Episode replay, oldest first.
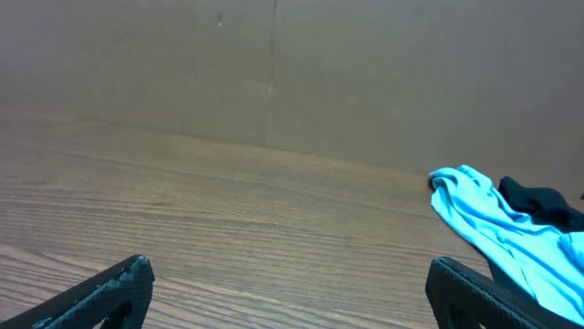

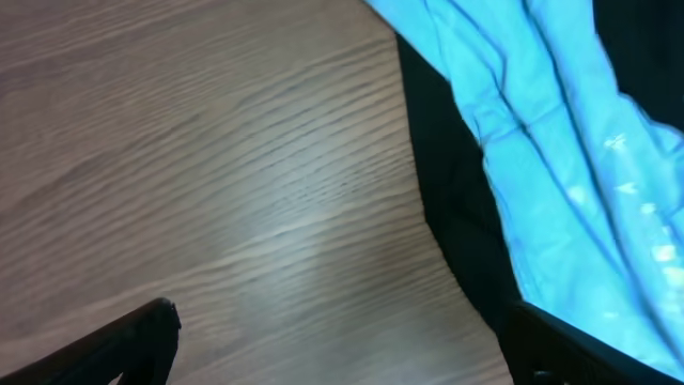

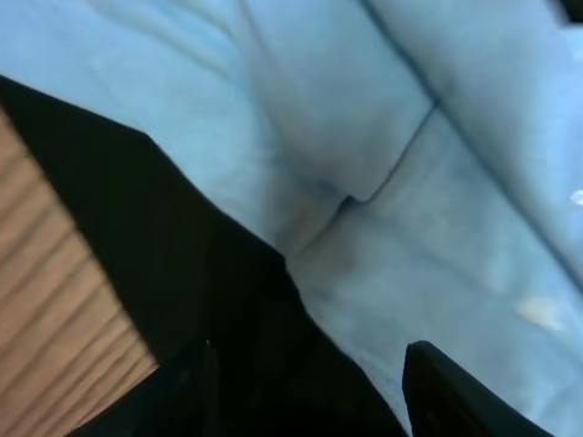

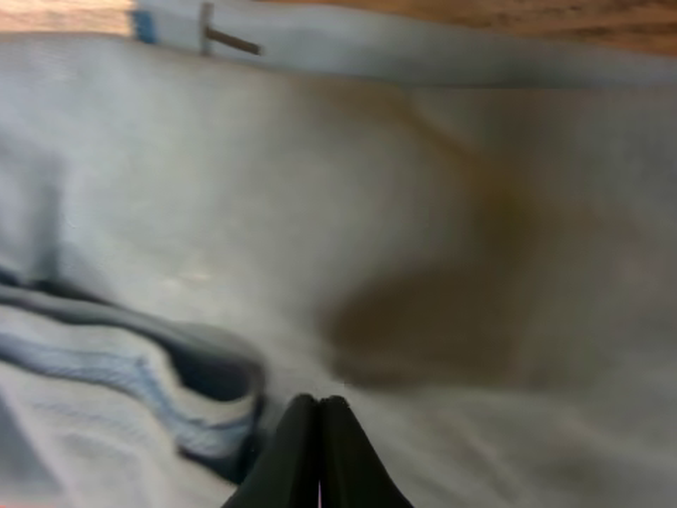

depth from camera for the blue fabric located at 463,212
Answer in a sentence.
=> From the viewpoint of this photo, the blue fabric located at 463,212 is 9.7 cm away.
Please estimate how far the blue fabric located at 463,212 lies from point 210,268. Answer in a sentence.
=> A string stretched from the blue fabric located at 463,212 to point 210,268 would measure 6.0 cm.
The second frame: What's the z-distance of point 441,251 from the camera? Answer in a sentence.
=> The photo places point 441,251 at a depth of 28.8 cm.
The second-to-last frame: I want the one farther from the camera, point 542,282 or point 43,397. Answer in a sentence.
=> When point 542,282 and point 43,397 are compared by camera distance, the farther is point 43,397.
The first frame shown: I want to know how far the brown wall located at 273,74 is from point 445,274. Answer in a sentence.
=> The distance of the brown wall located at 273,74 from point 445,274 is about 52.8 cm.
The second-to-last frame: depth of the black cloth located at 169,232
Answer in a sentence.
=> From the lens, the black cloth located at 169,232 is about 13.5 cm away.
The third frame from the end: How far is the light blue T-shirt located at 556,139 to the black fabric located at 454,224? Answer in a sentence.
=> The distance separating the light blue T-shirt located at 556,139 and the black fabric located at 454,224 is roughly 10.1 cm.
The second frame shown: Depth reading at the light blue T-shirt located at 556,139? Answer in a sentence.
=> From where the picture was taken, the light blue T-shirt located at 556,139 is about 26.7 cm away.
